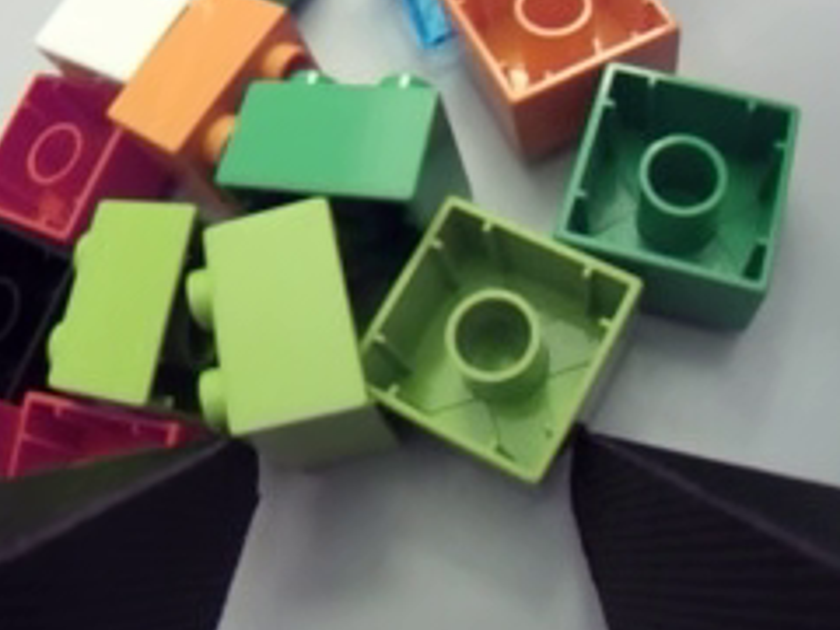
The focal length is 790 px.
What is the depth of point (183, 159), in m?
0.12
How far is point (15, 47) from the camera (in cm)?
19.1
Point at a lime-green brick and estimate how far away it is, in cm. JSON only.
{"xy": [131, 253], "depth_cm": 11.7}
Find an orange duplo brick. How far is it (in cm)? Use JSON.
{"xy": [558, 15], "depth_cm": 13.4}
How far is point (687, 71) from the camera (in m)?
0.14
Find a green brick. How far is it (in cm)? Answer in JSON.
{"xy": [495, 337], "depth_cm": 11.5}
